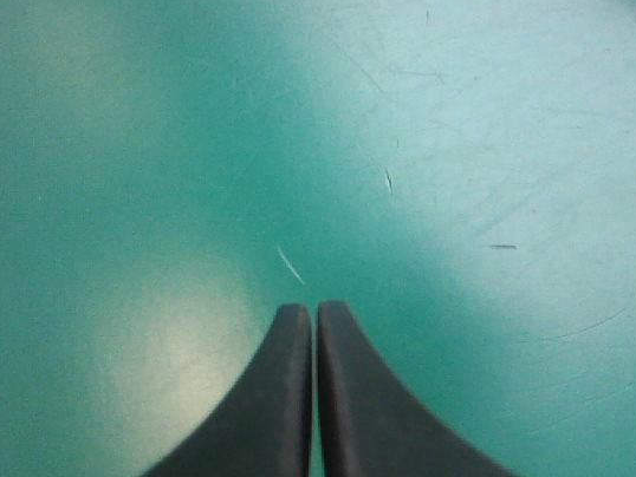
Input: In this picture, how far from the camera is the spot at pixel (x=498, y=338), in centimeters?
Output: Approximately 23.1 centimeters.
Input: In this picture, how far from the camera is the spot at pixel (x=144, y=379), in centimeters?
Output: Approximately 25.2 centimeters.
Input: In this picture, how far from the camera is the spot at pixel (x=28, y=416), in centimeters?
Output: Approximately 25.9 centimeters.
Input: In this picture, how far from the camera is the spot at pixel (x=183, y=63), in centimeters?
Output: Approximately 25.2 centimeters.
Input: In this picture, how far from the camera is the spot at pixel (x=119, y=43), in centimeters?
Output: Approximately 25.6 centimeters.
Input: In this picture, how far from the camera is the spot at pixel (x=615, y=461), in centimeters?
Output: Approximately 22.4 centimeters.
